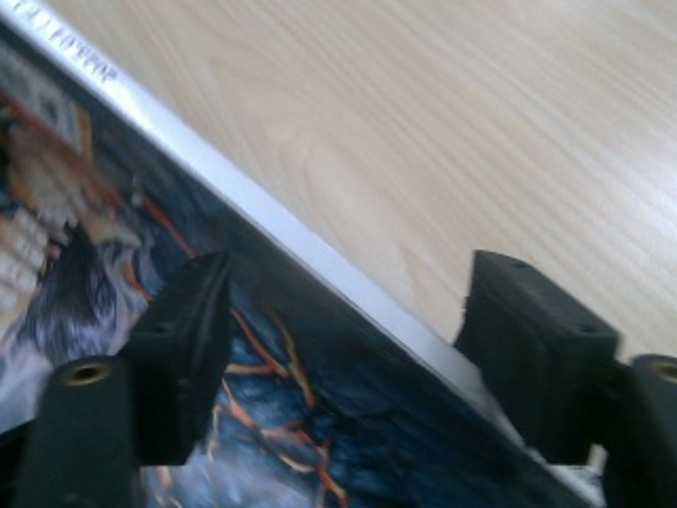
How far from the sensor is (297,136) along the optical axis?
0.754ft

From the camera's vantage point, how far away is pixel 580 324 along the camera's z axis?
0.073m

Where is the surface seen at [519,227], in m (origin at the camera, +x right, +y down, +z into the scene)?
(0.080, -0.012, 0.210)

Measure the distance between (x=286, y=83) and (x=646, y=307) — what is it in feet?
0.651

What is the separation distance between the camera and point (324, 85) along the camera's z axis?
0.820 feet

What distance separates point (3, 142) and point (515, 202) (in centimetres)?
20.5

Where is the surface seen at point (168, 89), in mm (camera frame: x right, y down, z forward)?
(-93, -89, 243)

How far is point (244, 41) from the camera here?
266mm

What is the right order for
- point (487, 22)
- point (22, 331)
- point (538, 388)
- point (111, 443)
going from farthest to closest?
point (487, 22) → point (22, 331) → point (538, 388) → point (111, 443)

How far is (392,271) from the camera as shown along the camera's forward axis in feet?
0.638

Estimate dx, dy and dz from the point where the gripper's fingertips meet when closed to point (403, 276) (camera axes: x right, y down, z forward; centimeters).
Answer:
(2.6, 0.1, 8.1)

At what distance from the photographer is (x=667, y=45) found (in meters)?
0.281

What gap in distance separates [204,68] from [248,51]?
0.092 feet

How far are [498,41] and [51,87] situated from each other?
24.7cm

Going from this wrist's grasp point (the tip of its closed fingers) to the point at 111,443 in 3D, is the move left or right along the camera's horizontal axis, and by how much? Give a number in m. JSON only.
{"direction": "left", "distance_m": 0.027}

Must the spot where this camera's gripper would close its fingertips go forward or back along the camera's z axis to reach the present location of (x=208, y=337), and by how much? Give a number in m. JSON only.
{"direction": "back", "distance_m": 0.038}

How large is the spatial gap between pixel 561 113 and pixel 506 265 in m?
0.191

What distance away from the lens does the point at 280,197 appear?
0.210m

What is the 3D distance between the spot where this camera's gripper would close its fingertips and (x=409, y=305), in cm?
8.0

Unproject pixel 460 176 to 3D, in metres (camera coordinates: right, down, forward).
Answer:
(0.057, -0.037, 0.222)

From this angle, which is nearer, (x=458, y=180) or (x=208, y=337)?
(x=208, y=337)

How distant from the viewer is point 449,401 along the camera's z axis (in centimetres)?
9.4

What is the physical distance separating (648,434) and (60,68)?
0.445 feet

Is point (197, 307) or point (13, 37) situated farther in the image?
point (13, 37)

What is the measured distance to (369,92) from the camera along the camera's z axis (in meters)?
0.249

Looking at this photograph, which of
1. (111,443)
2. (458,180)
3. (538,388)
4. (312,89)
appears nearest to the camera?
(111,443)

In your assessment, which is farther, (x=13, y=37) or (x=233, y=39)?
(x=233, y=39)
